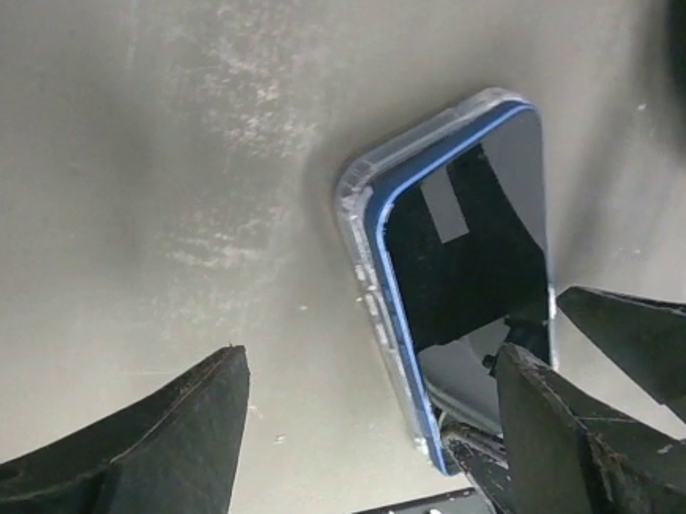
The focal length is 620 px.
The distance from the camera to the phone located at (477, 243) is 20.5 cm.
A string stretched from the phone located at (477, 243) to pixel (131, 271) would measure 10.9 cm.
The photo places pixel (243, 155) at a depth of 17.0 cm.
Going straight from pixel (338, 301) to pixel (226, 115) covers 7.3 cm.
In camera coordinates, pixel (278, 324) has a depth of 19.8 cm.
